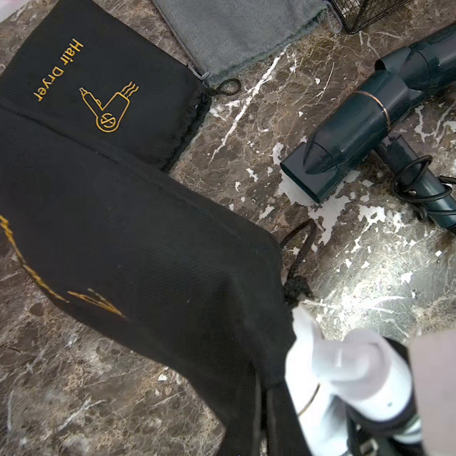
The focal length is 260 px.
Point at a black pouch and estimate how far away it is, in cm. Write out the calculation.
Pixel: (87, 73)
Edges: (27, 38), (186, 147)
Span in pixels = sqrt((186 - 27)^2 + (147 - 38)^2) = 193 px
Physical span ≈ 24.4 cm
Distance from the camera = focal length * physical span / span in pixels = 260 * 24.4 / 193 = 32.9 cm
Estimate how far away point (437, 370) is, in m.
0.069
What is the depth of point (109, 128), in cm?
33.3
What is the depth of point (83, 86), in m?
0.333
